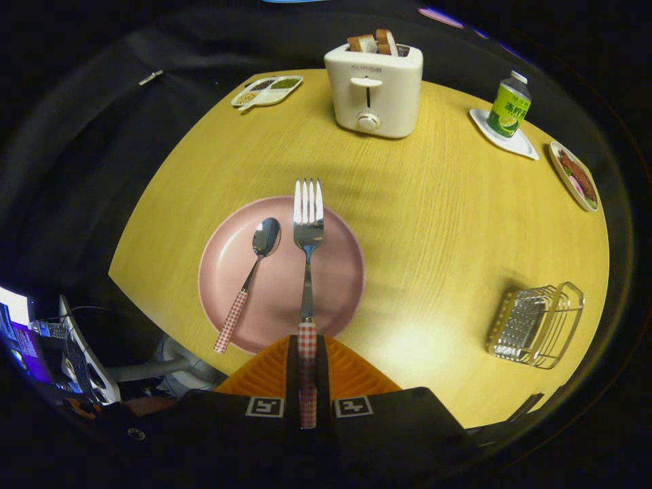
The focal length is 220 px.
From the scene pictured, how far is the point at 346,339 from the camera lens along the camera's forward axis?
0.242 m

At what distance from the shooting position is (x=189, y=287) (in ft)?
0.965

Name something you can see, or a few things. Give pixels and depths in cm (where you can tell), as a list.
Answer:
- food plate [575, 175]
- fork [308, 224]
- wire cutlery holder [538, 324]
- white toaster [373, 91]: 22.4 cm
- divided dish [266, 90]: 42.1 cm
- green bottle [509, 106]

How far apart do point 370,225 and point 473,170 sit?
20.9 cm

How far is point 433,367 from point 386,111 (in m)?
0.391

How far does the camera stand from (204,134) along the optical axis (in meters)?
0.421

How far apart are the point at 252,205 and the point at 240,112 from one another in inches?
14.52

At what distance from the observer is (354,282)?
0.804 feet

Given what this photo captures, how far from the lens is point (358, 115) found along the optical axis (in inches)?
11.10

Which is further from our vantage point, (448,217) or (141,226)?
(141,226)

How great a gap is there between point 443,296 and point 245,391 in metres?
0.239

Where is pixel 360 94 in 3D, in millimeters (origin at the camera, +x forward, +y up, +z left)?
(240, 239, -53)

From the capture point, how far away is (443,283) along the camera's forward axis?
23.9 cm

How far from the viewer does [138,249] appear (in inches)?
13.42

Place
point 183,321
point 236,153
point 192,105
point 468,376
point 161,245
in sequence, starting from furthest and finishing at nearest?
point 192,105
point 236,153
point 161,245
point 183,321
point 468,376

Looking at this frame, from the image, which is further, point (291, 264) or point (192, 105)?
point (192, 105)

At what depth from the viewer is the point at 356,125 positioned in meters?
0.308

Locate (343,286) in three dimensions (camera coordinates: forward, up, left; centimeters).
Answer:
(25.0, -5.4, -2.0)
